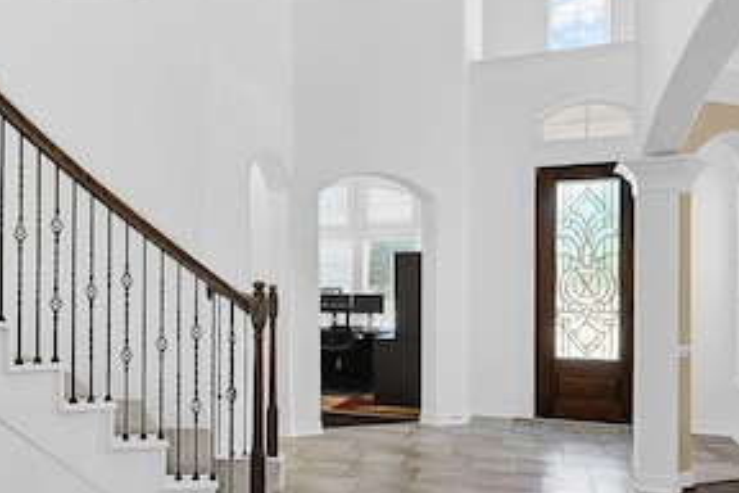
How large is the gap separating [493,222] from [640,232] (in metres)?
2.52

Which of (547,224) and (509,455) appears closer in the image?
(509,455)

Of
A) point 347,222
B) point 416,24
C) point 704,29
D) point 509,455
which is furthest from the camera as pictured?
point 347,222

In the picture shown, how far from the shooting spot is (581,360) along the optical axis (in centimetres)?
754

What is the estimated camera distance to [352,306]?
9.42 meters

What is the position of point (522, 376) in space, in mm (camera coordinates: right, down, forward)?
(1432, 1318, 7560)

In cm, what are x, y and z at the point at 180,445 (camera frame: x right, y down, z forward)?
(-92, 97, 331)

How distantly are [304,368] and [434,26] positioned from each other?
343cm

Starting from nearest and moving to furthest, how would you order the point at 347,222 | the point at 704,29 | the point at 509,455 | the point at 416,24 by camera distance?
the point at 704,29, the point at 509,455, the point at 416,24, the point at 347,222

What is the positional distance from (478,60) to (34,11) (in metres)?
4.88

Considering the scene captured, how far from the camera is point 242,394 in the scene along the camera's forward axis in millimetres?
4984

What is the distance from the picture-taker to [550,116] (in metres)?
7.77

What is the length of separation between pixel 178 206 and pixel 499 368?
14.0 ft

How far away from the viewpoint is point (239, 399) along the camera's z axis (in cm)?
498

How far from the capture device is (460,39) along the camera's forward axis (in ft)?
23.8

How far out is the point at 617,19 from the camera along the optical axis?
357 inches

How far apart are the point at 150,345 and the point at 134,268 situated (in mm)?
488

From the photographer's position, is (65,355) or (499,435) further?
(499,435)

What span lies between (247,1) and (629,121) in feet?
13.1

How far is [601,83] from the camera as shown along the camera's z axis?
7.51 metres

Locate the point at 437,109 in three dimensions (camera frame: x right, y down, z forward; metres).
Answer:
(0.55, -1.26, 7.17)

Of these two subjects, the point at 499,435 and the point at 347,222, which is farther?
the point at 347,222

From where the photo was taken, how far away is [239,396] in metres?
4.98
